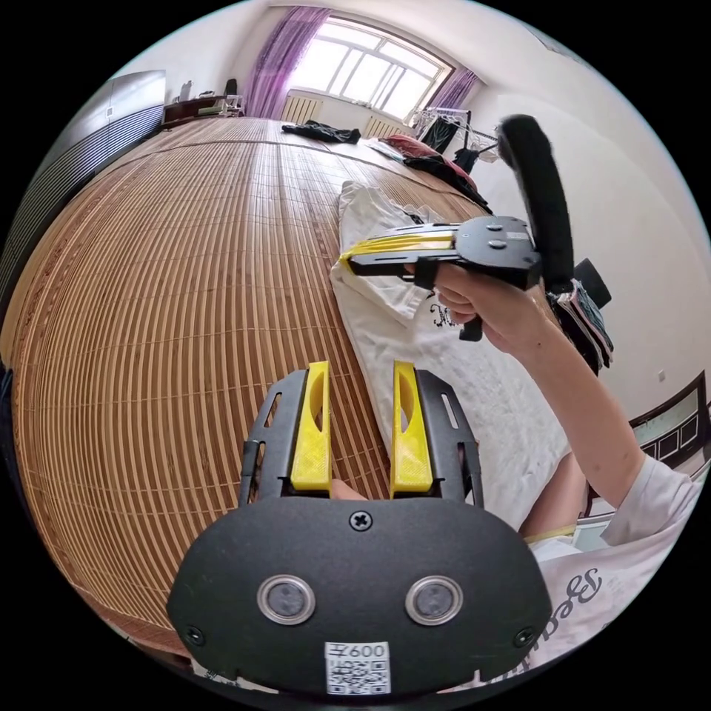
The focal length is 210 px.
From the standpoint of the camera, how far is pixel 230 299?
0.32m

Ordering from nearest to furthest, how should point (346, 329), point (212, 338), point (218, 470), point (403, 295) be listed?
point (218, 470) → point (212, 338) → point (346, 329) → point (403, 295)

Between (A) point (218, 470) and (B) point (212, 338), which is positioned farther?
(B) point (212, 338)

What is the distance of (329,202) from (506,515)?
1035 millimetres

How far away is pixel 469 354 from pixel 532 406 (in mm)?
354

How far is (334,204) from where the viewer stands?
572 millimetres

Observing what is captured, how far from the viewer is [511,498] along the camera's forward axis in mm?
375

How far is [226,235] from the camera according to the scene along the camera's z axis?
14.63 inches

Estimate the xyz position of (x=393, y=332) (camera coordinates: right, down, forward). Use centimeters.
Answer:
(7.1, -6.4, 42.2)

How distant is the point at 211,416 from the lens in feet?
0.81

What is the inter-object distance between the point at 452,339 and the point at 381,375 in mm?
253

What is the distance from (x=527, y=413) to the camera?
0.53m

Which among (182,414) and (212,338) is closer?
(182,414)

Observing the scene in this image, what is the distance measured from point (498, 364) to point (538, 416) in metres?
0.28

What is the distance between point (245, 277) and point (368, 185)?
2.671 feet

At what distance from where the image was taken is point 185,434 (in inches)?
8.67

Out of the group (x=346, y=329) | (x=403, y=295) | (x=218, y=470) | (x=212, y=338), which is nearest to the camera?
(x=218, y=470)

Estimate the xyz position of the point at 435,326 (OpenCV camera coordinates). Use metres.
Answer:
(0.189, -0.091, 0.488)

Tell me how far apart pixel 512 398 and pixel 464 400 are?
238 millimetres

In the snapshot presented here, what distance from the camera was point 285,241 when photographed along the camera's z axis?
0.43 m

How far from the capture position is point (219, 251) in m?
0.35

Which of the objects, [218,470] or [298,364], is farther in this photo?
[298,364]

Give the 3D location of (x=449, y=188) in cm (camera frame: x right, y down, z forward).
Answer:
(76.3, -146.6, 128.1)
